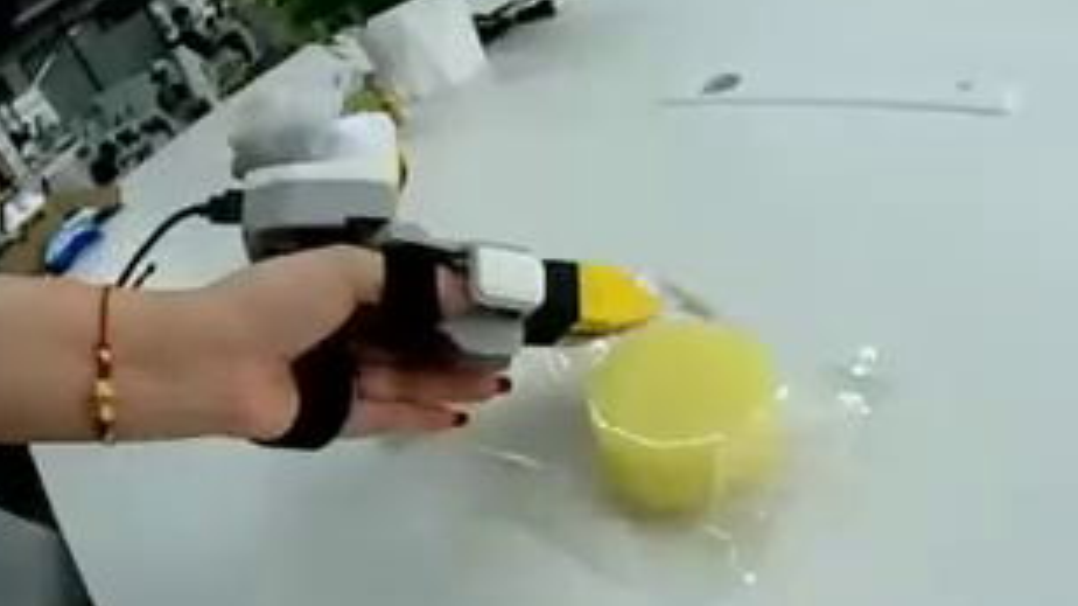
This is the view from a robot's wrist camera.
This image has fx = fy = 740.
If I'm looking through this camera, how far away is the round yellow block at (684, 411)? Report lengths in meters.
0.269 m or so.
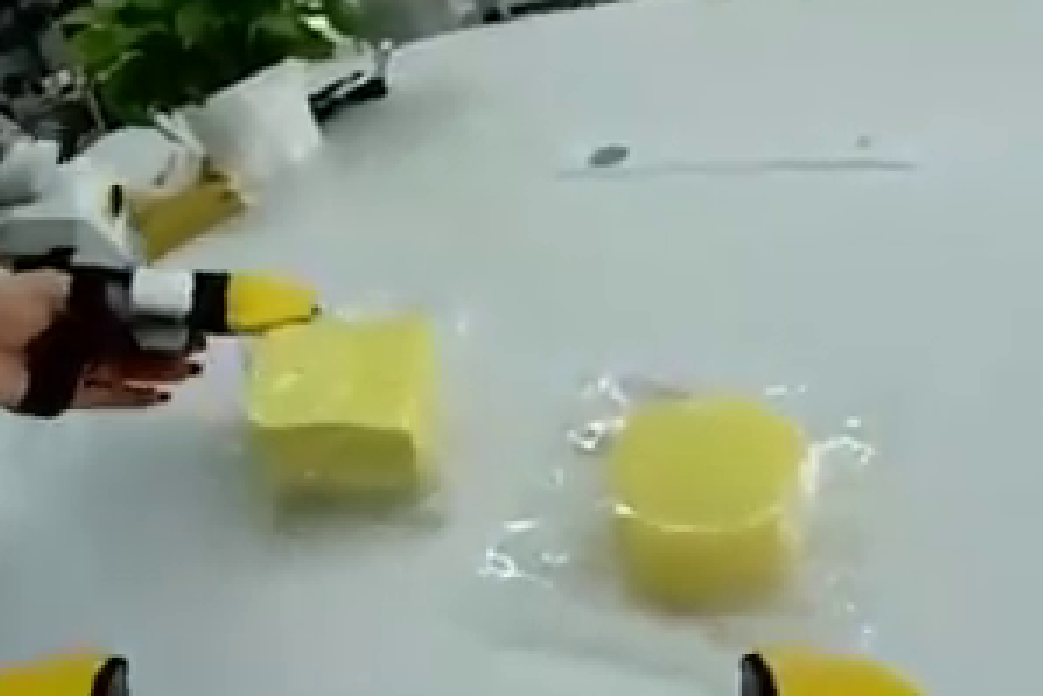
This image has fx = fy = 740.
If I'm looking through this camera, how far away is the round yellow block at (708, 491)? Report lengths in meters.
0.247 m or so.
